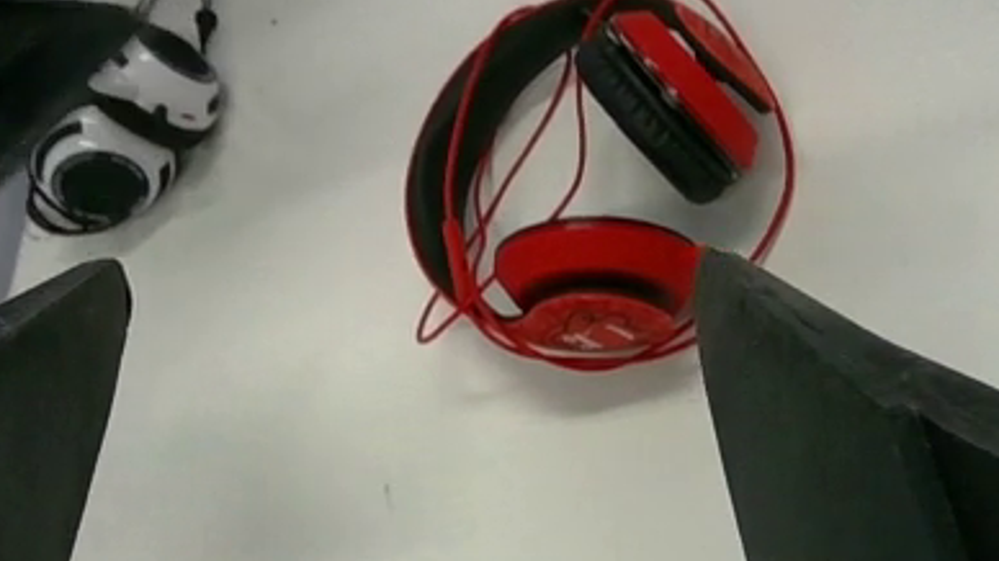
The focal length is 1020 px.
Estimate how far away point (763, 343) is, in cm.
11.9
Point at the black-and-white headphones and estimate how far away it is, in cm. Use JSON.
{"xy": [114, 155], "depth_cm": 68.2}
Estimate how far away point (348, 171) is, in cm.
62.3
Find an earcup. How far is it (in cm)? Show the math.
Pixel: (662, 132)
Endpoints: (579, 45), (721, 191)
Size in the image = sqrt((721 - 579)**2 + (191 - 45)**2) = 204 px
Physical size ~ 8.2 cm
Depth = focal length * physical size / size in the image = 1020 * 8.2 / 204 = 41.0 cm
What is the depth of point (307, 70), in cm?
69.3
